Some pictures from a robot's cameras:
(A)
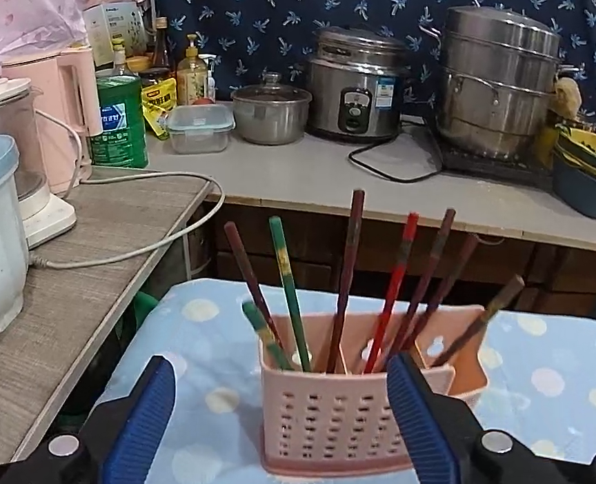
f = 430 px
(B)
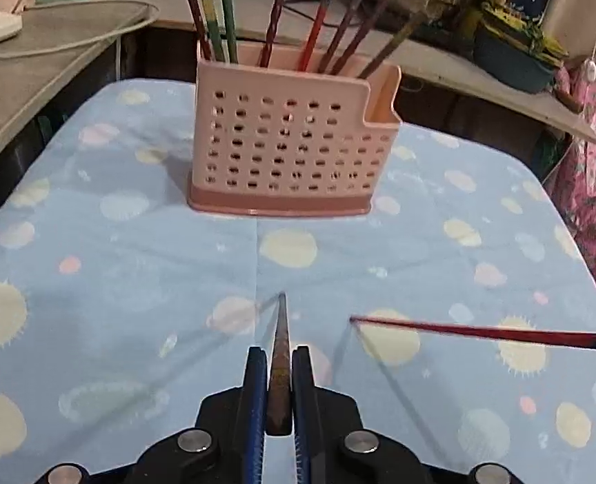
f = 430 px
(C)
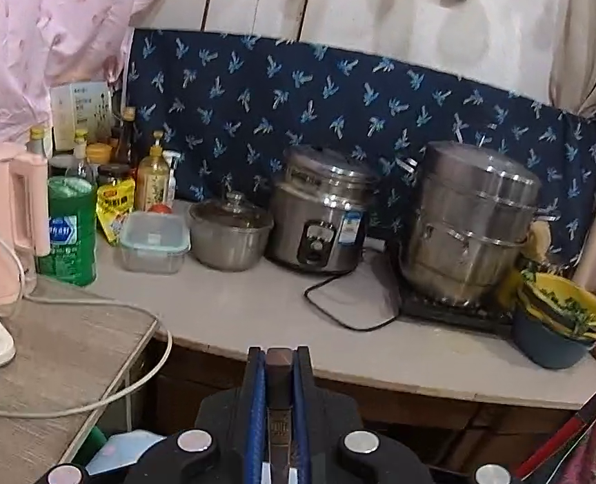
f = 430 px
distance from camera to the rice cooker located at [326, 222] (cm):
91
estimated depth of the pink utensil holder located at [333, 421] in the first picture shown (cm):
30
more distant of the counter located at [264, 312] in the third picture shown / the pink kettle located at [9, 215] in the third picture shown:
counter
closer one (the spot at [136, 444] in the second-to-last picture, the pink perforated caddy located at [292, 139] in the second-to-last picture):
spot at [136, 444] in the second-to-last picture
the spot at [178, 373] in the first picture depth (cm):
43
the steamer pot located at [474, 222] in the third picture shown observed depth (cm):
80
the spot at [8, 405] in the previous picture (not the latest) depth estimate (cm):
22
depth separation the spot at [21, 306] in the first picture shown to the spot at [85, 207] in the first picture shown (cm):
21
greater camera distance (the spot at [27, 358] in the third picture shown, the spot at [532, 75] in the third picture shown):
spot at [532, 75] in the third picture shown
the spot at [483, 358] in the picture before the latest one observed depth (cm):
33
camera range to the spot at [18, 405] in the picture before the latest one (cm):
22
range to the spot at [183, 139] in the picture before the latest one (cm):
46
